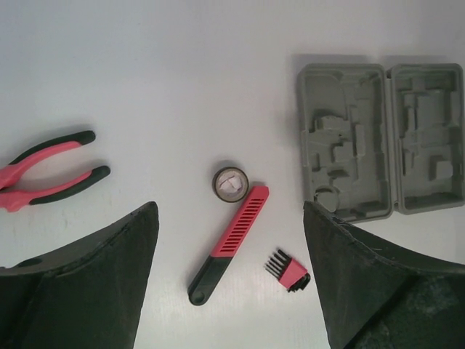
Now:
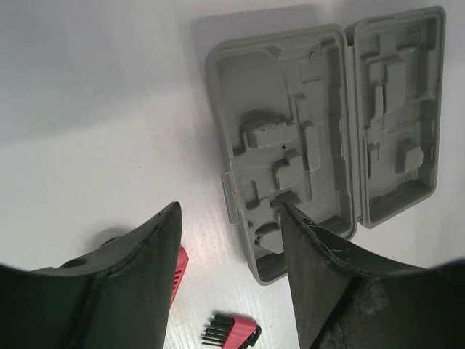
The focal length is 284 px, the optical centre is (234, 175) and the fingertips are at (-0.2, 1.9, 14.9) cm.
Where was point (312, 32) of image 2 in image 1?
[363, 66]
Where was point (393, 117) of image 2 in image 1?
[425, 136]
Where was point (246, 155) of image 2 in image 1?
[315, 134]
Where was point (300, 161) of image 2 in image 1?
[351, 147]
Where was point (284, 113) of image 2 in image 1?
[342, 115]
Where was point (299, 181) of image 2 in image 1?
[349, 160]
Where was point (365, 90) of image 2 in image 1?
[400, 111]
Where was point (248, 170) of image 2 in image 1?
[315, 145]
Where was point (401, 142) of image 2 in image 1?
[433, 156]
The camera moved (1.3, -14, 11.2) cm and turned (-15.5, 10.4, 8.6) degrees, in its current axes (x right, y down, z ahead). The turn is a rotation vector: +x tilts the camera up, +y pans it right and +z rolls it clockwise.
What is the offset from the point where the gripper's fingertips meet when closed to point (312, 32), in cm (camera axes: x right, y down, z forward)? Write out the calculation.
Same point in image 1: (363, 66)
Lens distortion: small
Corrected for the turn = (363, 66) rotated by (15.5, -10.4, -8.6) degrees = (295, -41)
Parallax in y = -41 - 32 = -73 px
Pixels from centre = -41 - 175 = -216 px
Depth = (focal length * move down - pixels from centre * move ahead) / parallax = (284 * (-14) - (-216) * 11.2) / (-73) = (-3976 - (-2419.2)) / (-73) = -1556.8 / (-73) = 21.3 cm
Right of the camera = (x - centre x) * depth / focal length = (312 - 234) * 21.3 / 284 = 5.9 cm
Down from the camera = (y - centre y) * depth / focal length = (32 - 175) * 21.3 / 284 = -10.7 cm
Offset = (right, down, depth) - fingertips = (5.9, -10.7, 21.3) - (-0.2, 1.9, 14.9) = (6.1, -12.6, 6.4) cm
If I closed now, would that point be between the fingertips? no
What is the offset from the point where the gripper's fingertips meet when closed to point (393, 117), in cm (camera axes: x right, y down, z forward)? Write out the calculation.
Same point in image 1: (425, 136)
Lens distortion: small
Corrected for the turn = (425, 136) rotated by (15.5, -10.4, -8.6) degrees = (357, 36)
Parallax in y = 36 - 117 = -81 px
Pixels from centre = 36 - 175 = -139 px
Depth = (focal length * move down - pixels from centre * move ahead) / parallax = (284 * (-14) - (-139) * 11.2) / (-81) = (-3976 - (-1556.8)) / (-81) = -2419.2 / (-81) = 29.9 cm
Right of the camera ~ 16.9 cm
Down from the camera ~ -6.1 cm
Offset = (right, down, depth) - fingertips = (16.9, -6.1, 29.9) - (-0.2, 1.9, 14.9) = (17.1, -8.0, 15.0) cm
If I closed now, would that point be between the fingertips? no
